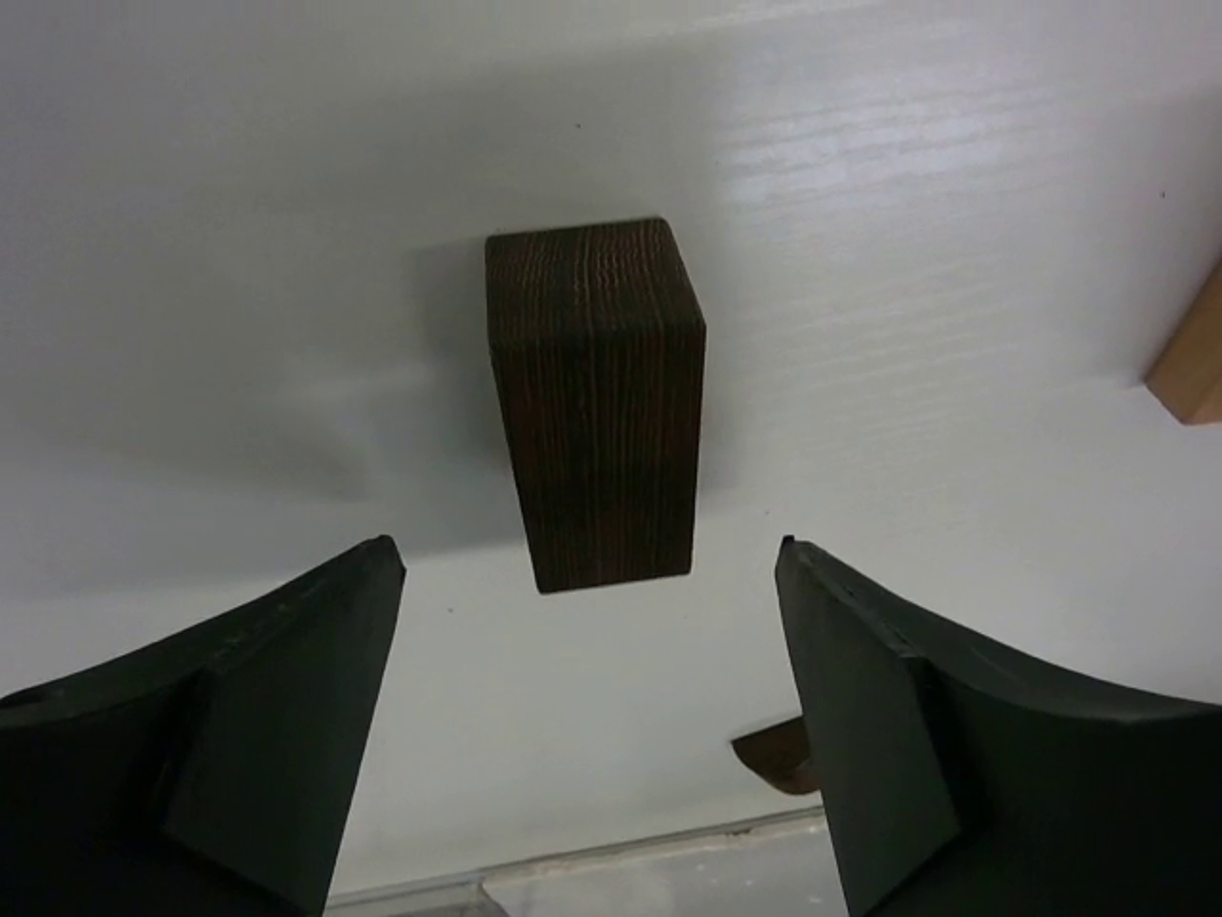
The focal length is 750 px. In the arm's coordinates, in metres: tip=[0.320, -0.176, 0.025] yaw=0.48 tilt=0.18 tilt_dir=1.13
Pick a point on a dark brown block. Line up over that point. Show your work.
Dark brown block: pixel (596, 323)
Spot straight below the gripper: (584, 552)
Error right in the image ≈ 0.003 m
Error up in the image ≈ 0.059 m
Image right, in the arm's axes = (cos(yaw), sin(yaw)) = (cos(0.48), sin(0.48)) = (0.887, 0.462)
Image up, in the arm's axes = (-sin(yaw), cos(yaw)) = (-0.462, 0.887)
Move = error right × image right + error up × image up = 0.003 × (0.887, 0.462) + 0.059 × (-0.462, 0.887) = (-0.025, 0.054) m
Target = tip + move = (0.320, -0.176) + (-0.025, 0.054) = (0.295, -0.122) m
Length of the move = √((-0.025)² + 0.054²) = 0.060 m
Lined up before moving (within 0.02 m)? 0.060 ≥ 0.02, so no
